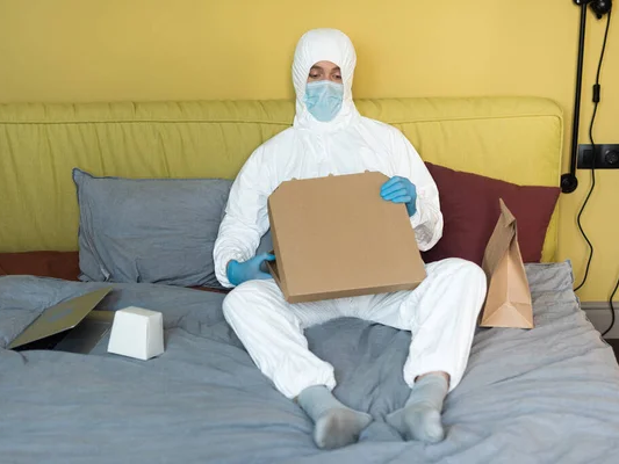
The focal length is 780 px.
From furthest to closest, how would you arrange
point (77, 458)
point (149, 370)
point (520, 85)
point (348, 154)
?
1. point (520, 85)
2. point (348, 154)
3. point (149, 370)
4. point (77, 458)

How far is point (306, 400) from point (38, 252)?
114 cm

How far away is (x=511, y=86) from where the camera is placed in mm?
2535

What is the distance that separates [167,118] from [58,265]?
1.79 feet

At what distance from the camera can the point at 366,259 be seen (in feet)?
5.72

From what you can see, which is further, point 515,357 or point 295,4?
point 295,4

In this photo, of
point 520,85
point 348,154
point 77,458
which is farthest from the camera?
point 520,85

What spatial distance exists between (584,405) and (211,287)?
109 cm

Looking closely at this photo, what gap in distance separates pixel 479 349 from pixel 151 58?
141 cm

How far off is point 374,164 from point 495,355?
655 mm

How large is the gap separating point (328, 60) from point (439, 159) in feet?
1.64

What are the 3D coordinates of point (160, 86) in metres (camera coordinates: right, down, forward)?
(-0.48, -0.47, 2.50)

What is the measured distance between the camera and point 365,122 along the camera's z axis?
2202 mm

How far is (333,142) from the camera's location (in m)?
2.14

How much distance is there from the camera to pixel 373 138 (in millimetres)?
2171

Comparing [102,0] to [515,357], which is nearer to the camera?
[515,357]

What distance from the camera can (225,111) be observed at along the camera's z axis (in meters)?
2.38

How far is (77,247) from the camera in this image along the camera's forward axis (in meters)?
2.38

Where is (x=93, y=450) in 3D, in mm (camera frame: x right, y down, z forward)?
(-379, 384, 1355)

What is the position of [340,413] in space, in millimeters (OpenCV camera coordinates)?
(58, 336, 1435)

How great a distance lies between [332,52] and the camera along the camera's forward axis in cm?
214

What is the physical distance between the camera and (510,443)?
4.44 feet

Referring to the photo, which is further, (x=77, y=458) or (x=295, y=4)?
(x=295, y=4)
